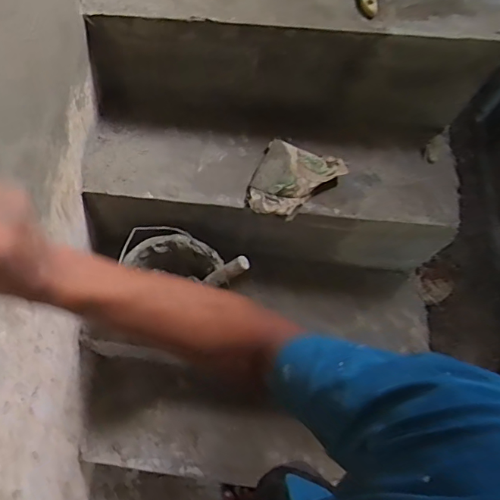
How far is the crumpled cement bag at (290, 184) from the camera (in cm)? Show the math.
Edges: (267, 146), (348, 172)
Actual size ≈ 19.0 cm
Apparent size = √((348 − 267)² + (172 − 146)²) = 85 px
Focal length ≈ 470 px
Distance from the camera = focal length × actual size ÷ apparent size = 470 × 19.0 ÷ 85 = 105.1 cm
